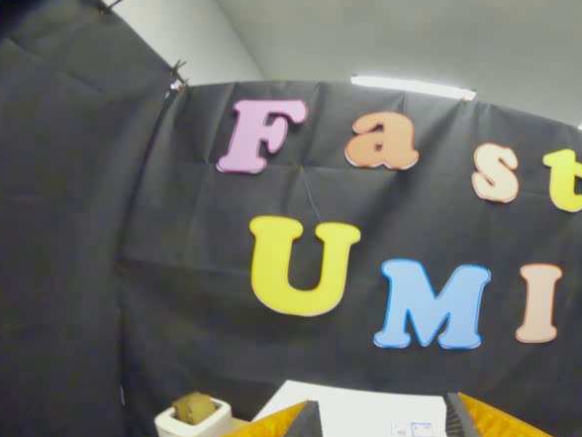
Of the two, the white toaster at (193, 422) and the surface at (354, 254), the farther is the surface at (354, 254).
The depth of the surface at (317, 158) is 1111 millimeters.
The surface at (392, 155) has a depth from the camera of 1062 millimeters.
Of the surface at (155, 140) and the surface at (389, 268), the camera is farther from the surface at (155, 140).
